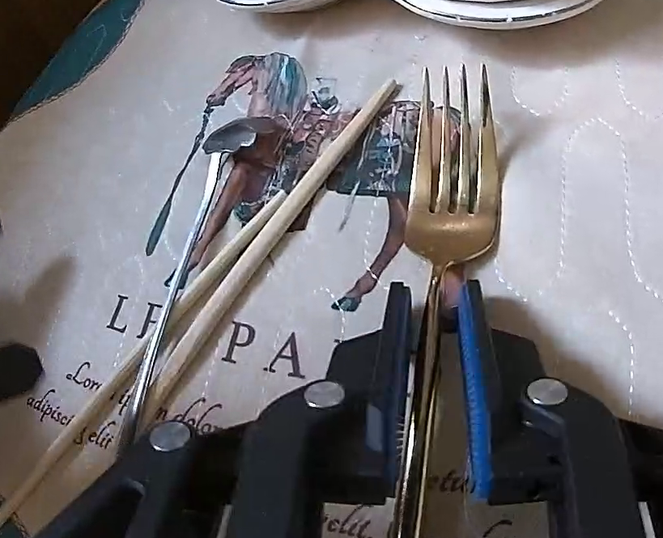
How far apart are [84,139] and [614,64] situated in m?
0.231

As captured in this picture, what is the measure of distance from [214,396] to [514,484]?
93 mm

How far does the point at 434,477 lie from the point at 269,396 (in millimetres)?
49

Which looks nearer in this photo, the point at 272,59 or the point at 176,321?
the point at 176,321

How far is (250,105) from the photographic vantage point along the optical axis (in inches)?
7.42

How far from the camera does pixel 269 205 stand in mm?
162

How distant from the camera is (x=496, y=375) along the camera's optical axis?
0.288ft

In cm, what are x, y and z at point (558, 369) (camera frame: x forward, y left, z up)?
(11.2, -5.4, -2.6)

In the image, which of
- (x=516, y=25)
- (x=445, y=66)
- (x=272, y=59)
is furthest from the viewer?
(x=272, y=59)

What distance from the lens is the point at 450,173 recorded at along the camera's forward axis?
0.144 m

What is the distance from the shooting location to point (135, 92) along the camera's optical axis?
0.217 metres

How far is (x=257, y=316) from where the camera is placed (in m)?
0.147

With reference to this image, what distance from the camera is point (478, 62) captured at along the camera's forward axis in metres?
0.162

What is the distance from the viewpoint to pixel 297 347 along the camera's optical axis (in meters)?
0.139

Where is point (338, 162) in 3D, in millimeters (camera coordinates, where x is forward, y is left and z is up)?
(162, -2, 35)

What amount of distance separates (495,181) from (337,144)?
5.5cm

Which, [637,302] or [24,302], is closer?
[637,302]
